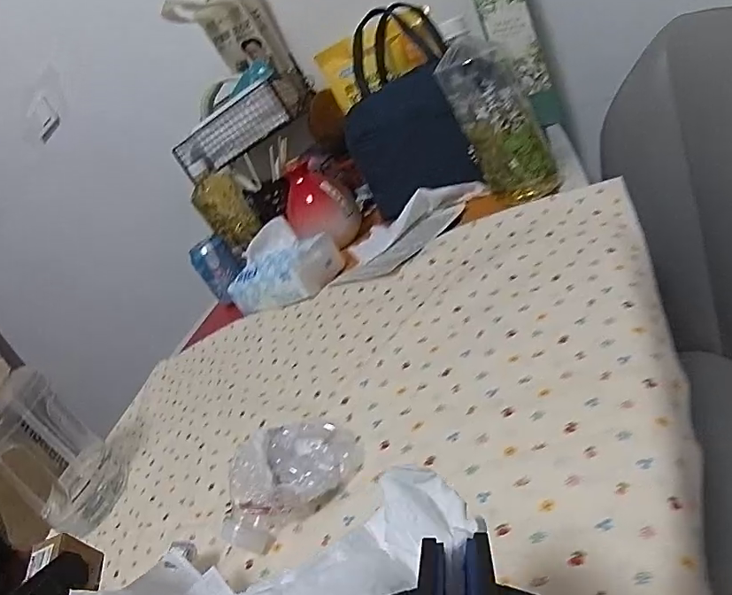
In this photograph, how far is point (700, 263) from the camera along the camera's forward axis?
622 millimetres

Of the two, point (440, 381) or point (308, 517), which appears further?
point (440, 381)

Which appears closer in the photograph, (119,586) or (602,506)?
(602,506)

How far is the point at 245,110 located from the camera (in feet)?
3.13

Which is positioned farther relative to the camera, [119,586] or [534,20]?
[534,20]

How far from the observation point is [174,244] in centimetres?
130.9

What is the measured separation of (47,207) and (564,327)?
4.833 feet

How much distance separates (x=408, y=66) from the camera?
792mm

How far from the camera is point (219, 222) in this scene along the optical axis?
0.94m

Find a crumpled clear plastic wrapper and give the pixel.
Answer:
[293,459]

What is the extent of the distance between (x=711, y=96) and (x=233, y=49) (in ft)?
2.67

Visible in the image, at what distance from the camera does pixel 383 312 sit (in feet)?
1.77

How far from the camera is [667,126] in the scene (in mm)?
597

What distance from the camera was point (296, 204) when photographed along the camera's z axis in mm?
793

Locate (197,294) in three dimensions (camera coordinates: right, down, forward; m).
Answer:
(-0.436, -0.021, 1.371)

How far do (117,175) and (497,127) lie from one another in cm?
102.4

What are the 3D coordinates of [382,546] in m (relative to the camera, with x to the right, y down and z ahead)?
(0.003, 0.068, 0.139)

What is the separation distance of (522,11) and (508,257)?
1.836 feet
